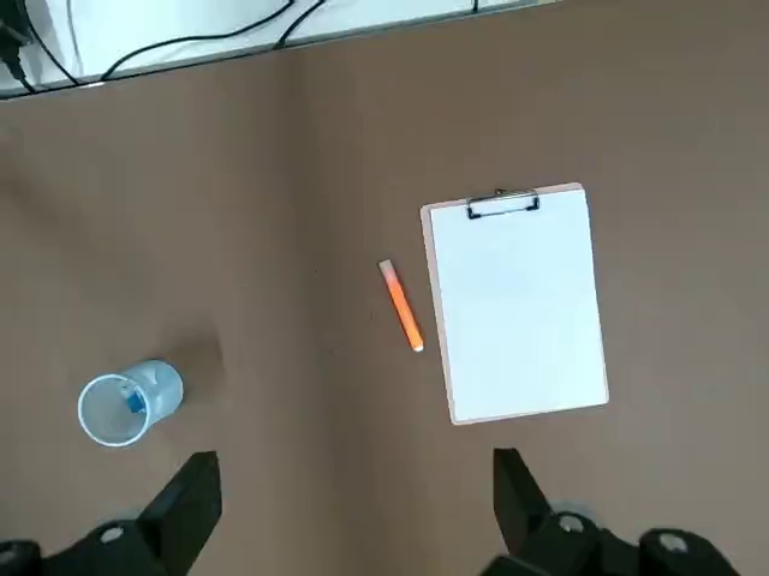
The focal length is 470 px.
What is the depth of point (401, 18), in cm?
62.2
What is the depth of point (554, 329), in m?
0.638
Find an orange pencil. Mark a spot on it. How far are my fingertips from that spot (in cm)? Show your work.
Where the fingertips would meet: at (360, 452), depth ≈ 15.6 cm
Orange pencil: at (391, 279), depth ≈ 63.6 cm
Forward = object depth − fingertip depth = 63.6 − 15.6 = 48.0 cm
Right of the fingertips ≈ 1.5 cm
Down from the fingertips ≈ -7.0 cm
Total distance = √(forward² + right² + down²) = √(48.0² + 1.5² + (-7.0)²) = 48.5 cm
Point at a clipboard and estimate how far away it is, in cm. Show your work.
Location: (508, 251)
Edges: (501, 189), (533, 412)
Apparent size = √((533 − 501)² + (412 − 189)²) = 225 px
Real size ≈ 31.2 cm
Depth = focal length × real size ÷ apparent size = 470 × 31.2 ÷ 225 = 65.2 cm
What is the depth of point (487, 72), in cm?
62.0
